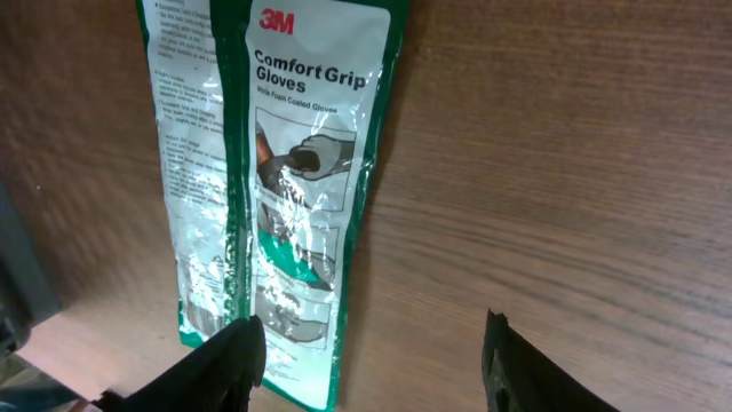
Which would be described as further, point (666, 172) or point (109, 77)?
point (109, 77)

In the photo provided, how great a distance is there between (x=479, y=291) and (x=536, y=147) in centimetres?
7.3

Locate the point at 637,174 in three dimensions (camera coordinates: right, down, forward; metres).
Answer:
(0.097, -0.011, 0.130)

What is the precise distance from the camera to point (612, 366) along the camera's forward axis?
16.2cm

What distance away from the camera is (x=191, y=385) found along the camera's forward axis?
0.200 ft

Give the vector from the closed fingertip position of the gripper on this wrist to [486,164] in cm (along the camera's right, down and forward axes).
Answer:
(5.1, -5.1, 5.7)

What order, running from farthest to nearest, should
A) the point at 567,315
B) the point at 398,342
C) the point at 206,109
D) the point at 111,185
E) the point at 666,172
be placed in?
the point at 111,185 → the point at 398,342 → the point at 206,109 → the point at 567,315 → the point at 666,172

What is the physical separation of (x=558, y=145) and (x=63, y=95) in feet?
1.023

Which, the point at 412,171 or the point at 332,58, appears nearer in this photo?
the point at 332,58

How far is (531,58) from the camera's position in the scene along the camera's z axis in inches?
5.15

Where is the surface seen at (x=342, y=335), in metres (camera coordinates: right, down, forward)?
(-0.012, 0.076, 0.215)

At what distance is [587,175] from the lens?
13.7 cm

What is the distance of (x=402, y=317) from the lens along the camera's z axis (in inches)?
8.01

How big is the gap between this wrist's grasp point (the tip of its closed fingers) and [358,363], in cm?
15.3

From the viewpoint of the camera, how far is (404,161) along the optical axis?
6.58 inches

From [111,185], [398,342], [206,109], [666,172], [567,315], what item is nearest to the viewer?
[666,172]

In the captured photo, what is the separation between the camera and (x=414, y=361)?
0.212 meters

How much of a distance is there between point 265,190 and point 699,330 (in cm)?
19.1

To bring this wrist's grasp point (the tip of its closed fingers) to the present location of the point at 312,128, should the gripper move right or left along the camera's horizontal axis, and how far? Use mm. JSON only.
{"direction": "left", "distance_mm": 21}

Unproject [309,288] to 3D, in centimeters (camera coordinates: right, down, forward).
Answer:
(-2.8, 4.5, 19.8)

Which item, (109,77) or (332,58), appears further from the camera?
(109,77)

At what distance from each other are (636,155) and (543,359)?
9.6cm

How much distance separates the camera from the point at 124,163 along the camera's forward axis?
10.16 inches

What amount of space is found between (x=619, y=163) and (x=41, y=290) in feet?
1.698

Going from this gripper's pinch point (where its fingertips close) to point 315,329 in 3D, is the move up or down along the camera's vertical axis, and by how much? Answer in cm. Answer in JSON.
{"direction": "down", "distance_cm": 3.5}

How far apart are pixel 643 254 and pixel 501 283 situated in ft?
0.181

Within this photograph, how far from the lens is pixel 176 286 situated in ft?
0.956
